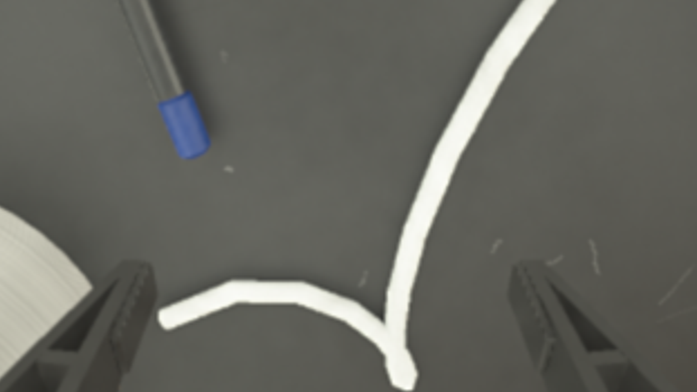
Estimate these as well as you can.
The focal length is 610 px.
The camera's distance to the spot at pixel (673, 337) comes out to 165 mm.
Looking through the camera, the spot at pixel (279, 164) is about 135 mm away.
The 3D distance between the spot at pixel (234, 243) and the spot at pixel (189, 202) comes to 15 mm.
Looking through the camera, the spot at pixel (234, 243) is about 144 mm away.
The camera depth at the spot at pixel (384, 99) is 128 mm.
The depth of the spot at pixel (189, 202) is 138 mm.
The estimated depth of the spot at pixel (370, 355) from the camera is 162 mm.
